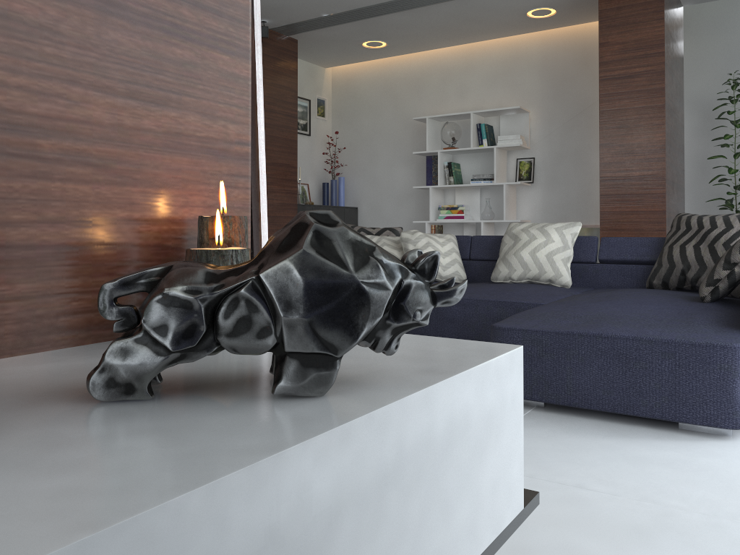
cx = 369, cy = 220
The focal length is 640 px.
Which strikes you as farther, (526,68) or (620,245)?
(526,68)

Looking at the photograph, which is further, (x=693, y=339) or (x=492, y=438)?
(x=693, y=339)

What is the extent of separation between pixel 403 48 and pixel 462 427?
6394 millimetres

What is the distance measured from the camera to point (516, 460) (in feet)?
2.34

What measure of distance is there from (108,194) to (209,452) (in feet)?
1.56

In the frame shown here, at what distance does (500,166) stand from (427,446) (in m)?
5.86

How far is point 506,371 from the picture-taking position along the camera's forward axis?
27.3 inches

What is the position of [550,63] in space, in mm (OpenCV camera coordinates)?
(1743, -1521, 6171)

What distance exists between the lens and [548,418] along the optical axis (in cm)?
217

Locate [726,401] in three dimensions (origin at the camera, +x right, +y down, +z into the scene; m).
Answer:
(1.08, 0.55, 1.94)

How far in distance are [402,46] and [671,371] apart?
517 cm

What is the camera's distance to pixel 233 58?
94 centimetres

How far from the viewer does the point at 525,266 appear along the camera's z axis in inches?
149

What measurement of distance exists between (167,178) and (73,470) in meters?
0.53

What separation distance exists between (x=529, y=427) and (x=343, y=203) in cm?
541

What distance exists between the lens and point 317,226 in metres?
0.52

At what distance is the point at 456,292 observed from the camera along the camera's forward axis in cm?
54

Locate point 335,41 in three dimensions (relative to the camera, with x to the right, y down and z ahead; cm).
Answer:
(-35, -181, 644)

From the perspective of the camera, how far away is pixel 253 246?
1018mm

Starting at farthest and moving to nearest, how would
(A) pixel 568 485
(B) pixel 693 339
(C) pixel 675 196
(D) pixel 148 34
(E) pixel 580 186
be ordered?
(E) pixel 580 186 → (C) pixel 675 196 → (B) pixel 693 339 → (A) pixel 568 485 → (D) pixel 148 34

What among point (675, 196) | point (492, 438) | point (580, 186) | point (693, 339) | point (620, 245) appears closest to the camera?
point (492, 438)

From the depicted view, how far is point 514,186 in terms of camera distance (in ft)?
20.6

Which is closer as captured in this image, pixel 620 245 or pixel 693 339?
pixel 693 339
